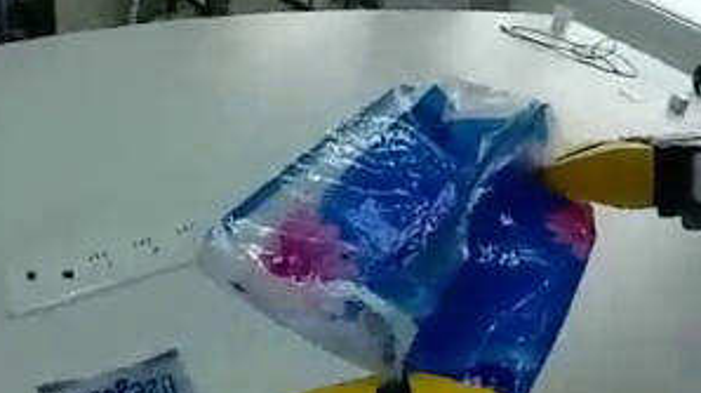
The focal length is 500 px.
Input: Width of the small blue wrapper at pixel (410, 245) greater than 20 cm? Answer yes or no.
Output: no
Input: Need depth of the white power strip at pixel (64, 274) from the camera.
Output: roughly 31.9 cm
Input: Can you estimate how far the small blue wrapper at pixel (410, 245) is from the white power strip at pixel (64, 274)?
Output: roughly 32.7 cm
